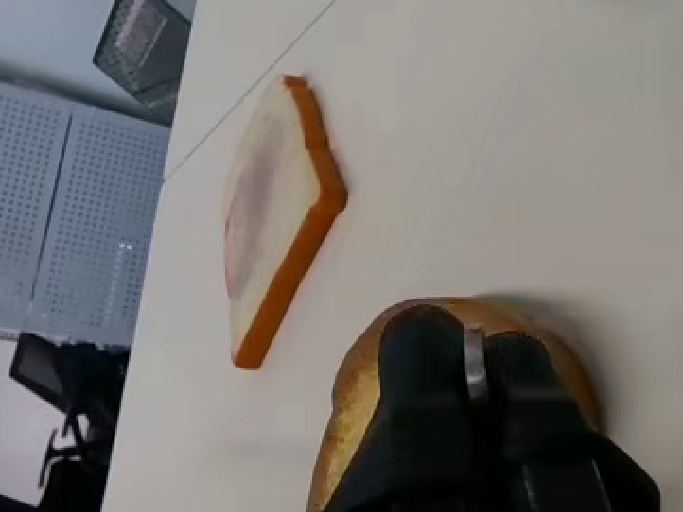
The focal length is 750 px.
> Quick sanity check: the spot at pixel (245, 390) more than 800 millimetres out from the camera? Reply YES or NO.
NO
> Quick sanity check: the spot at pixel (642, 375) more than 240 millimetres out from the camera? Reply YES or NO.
NO
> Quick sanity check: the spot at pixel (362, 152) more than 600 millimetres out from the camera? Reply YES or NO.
NO
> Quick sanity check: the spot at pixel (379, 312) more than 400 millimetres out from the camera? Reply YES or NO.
NO
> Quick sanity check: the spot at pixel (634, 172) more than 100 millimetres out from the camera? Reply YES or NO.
YES
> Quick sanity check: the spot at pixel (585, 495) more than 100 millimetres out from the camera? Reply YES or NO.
NO
